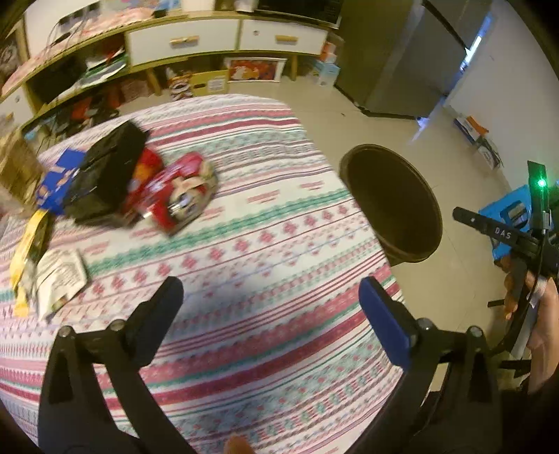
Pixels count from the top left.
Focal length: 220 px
From where this photo was taken, how far away is point (319, 38)? Roughly is fine.
31 in
Guess how far the red snack bag at (175, 196) is from the lens. Roughly is fine.
7 in
Find the distance between the red snack bag at (175, 196) and the tablecloth at (273, 224). Roughly is fine.
4 in
Is the tablecloth at (273, 224) less than 13 in out from the lens? (Y/N)
Y
Is point (354, 89) nearer to the camera than point (166, 173), or the other way round?
point (166, 173)
Let me know the depth of point (307, 59). Roughly is fine.
40 in
I want to know how far point (216, 376) is from the camera. Roughly is fine.
6 in
